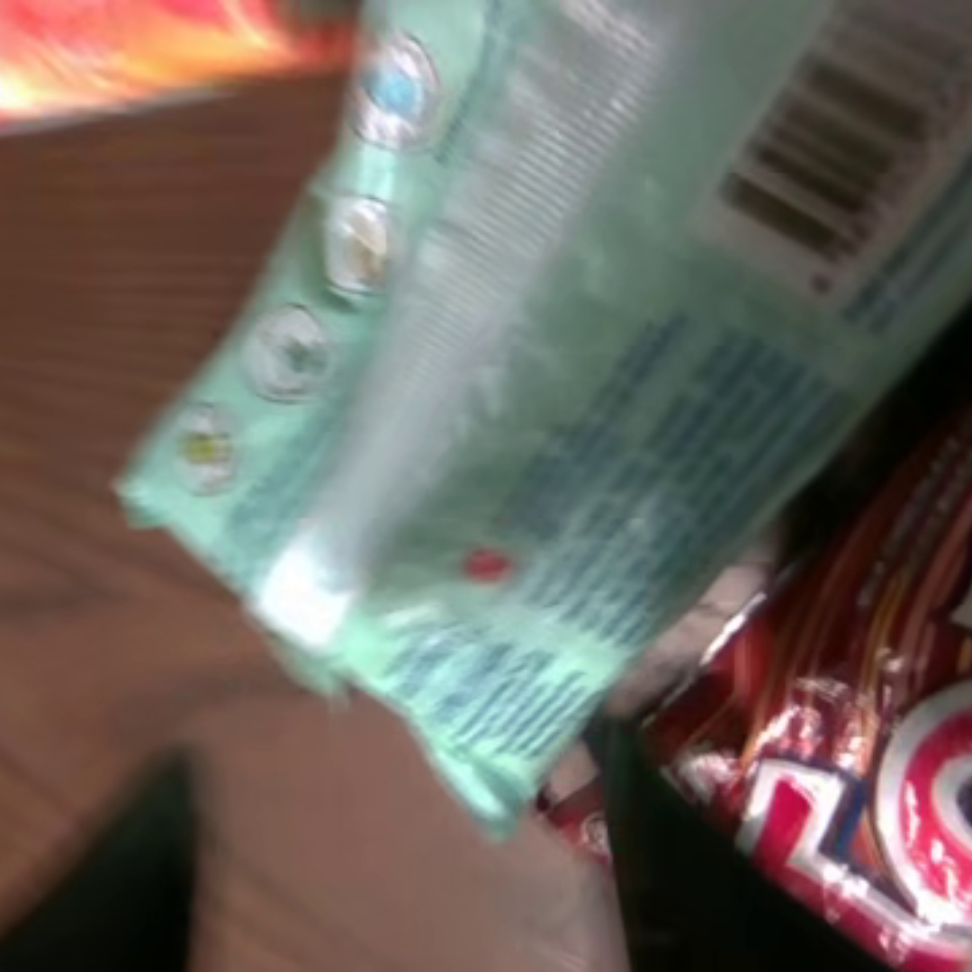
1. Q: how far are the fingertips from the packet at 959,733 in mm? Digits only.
60
